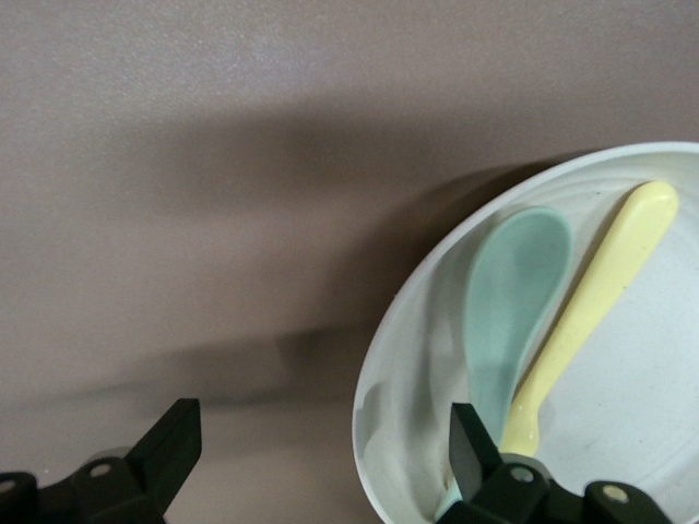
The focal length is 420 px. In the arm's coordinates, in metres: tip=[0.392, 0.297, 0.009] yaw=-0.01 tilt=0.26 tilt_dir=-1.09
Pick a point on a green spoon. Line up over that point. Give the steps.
Green spoon: pixel (520, 264)
Spot straight below the gripper: (323, 400)
Offset right in the image ≈ 0.073 m
Offset up in the image ≈ 0.063 m
Image right, in the arm's axes = (cos(yaw), sin(yaw)) = (cos(-0.01), sin(-0.01)) = (1.000, -0.010)
Image up, in the arm's axes = (-sin(yaw), cos(yaw)) = (0.010, 1.000)
Move = offset right · image right + offset up · image up = 0.073 · (1.000, -0.010) + 0.063 · (0.010, 1.000) = (0.074, 0.062) m
Goal = tip + move = (0.392, 0.297) + (0.074, 0.062) = (0.466, 0.359) m
Distance to move = √(0.074² + 0.062²) = 0.097 m
Lined up already (within 0.02 m)? 0.097 ≥ 0.02, so no
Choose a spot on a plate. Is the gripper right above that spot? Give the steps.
Plate: pixel (619, 415)
Spot straight below the gripper: (323, 400)
Offset right in the image ≈ 0.142 m
Offset up in the image ≈ -0.023 m
Image right, in the arm's axes = (cos(yaw), sin(yaw)) = (cos(-0.01), sin(-0.01)) = (1.000, -0.010)
Image up, in the arm's axes = (-sin(yaw), cos(yaw)) = (0.010, 1.000)
Move = offset right · image right + offset up · image up = 0.142 · (1.000, -0.010) + (-0.023) · (0.010, 1.000) = (0.142, -0.024) m
Goal = tip + move = (0.392, 0.297) + (0.142, -0.024) = (0.534, 0.273) m
Distance to move = √(0.142² + (-0.024)²) = 0.144 m
Lined up (within 0.02 m)? 0.144 ≥ 0.02, so no
